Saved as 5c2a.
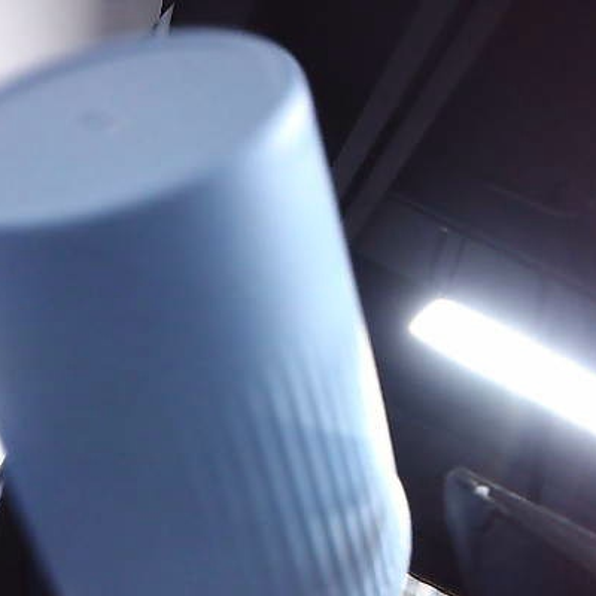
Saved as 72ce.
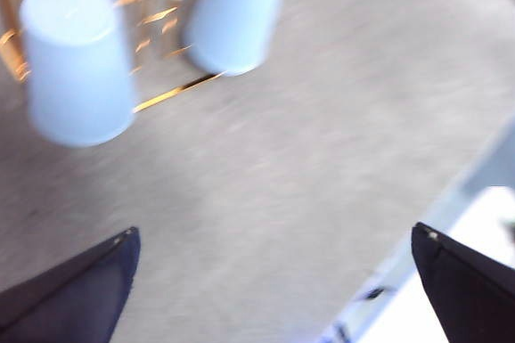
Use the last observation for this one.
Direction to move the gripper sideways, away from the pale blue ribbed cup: right.
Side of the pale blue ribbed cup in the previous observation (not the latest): left.
